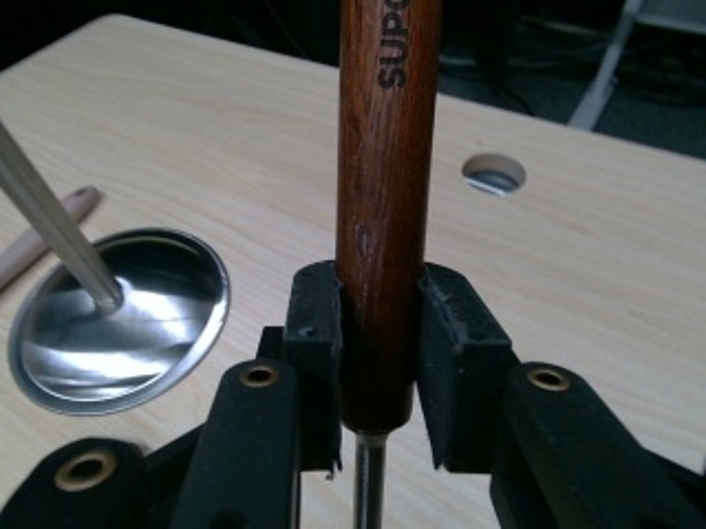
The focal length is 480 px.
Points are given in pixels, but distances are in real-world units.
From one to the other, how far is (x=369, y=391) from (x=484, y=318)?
0.090 feet

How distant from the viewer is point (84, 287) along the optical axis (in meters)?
0.29

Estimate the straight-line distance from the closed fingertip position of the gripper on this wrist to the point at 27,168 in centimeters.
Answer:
19.8

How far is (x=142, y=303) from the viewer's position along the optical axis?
31.2 centimetres

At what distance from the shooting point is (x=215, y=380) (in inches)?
11.25

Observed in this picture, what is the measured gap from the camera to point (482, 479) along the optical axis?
0.25m

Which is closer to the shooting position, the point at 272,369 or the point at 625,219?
the point at 272,369

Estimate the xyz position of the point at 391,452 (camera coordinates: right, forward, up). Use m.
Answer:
(0.020, 0.257, -0.101)

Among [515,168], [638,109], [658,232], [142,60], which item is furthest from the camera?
[638,109]

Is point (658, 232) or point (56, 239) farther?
point (658, 232)

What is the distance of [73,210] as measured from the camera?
0.37 metres

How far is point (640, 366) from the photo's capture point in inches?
11.09

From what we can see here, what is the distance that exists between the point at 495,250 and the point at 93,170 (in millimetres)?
348

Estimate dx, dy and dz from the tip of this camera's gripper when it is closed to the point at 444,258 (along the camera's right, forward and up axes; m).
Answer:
(0.060, 0.225, 0.010)

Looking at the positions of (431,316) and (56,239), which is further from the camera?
(56,239)

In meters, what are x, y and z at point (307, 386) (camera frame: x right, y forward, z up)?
(-0.007, 0.073, -0.019)

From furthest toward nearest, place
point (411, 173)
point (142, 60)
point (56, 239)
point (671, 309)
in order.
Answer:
1. point (142, 60)
2. point (671, 309)
3. point (56, 239)
4. point (411, 173)

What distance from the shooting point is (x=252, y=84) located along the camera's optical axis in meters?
0.49

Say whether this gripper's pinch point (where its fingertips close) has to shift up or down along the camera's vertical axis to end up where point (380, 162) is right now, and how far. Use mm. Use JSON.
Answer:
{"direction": "up", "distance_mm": 24}

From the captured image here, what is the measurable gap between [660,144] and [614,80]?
1.004ft

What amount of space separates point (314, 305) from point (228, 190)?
33.0 cm

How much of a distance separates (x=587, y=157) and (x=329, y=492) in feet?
1.06

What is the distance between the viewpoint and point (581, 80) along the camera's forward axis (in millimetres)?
1682

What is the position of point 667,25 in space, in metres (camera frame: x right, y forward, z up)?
(0.878, 1.381, 0.670)

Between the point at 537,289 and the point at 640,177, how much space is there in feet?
0.48

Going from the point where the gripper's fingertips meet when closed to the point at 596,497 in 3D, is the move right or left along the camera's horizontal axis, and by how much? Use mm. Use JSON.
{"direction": "right", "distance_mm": 21}

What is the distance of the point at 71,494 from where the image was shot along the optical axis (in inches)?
1.98
